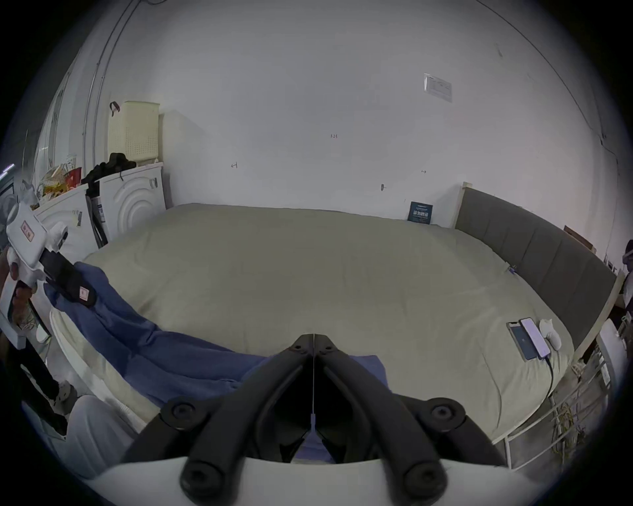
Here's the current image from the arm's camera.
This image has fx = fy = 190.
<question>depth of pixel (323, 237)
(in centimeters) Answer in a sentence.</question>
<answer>Seen from the camera, pixel (323, 237) lies at a depth of 73.4 centimeters.</answer>
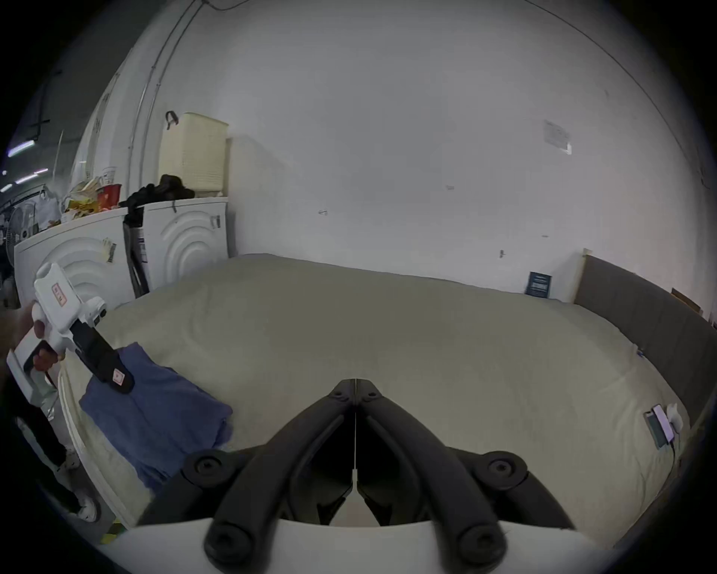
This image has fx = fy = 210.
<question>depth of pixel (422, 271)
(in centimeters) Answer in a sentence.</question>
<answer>Seen from the camera, pixel (422, 271) lies at a depth of 107.9 centimeters.</answer>
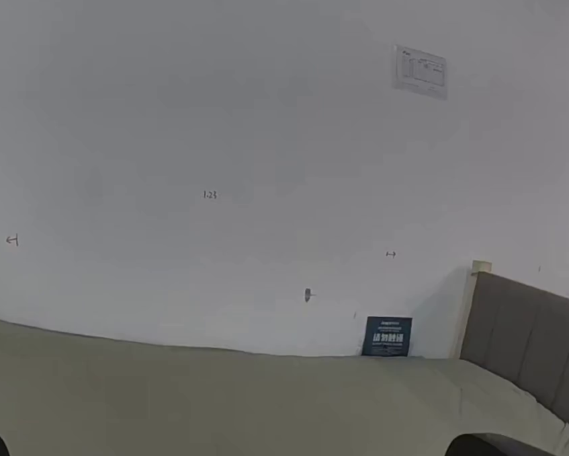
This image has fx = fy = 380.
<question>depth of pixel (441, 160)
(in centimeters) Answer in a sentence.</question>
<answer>Seen from the camera, pixel (441, 160) lies at a depth of 126.3 centimeters.</answer>
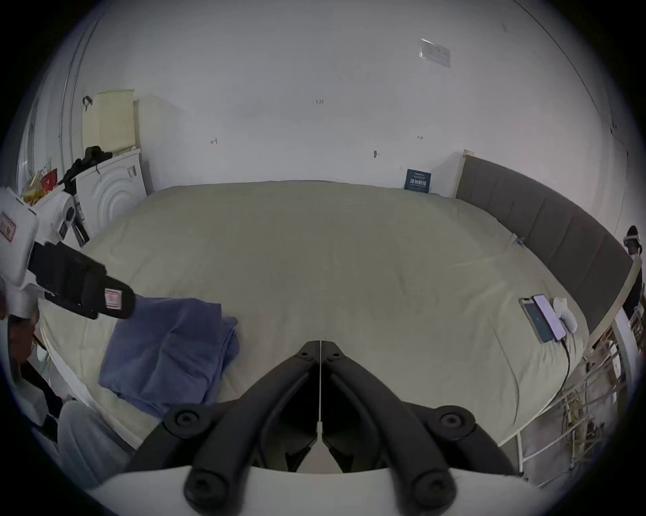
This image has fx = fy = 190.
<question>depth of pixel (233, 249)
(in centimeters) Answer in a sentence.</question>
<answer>Seen from the camera, pixel (233, 249) lies at a depth of 41.7 centimeters.</answer>
